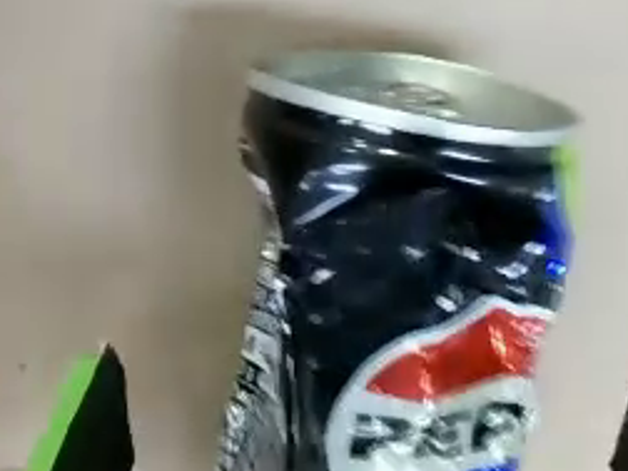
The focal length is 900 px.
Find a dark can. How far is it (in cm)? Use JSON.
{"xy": [409, 173], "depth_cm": 11.9}
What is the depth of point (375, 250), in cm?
12.2
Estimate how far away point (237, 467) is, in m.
0.147
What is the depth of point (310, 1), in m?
0.154
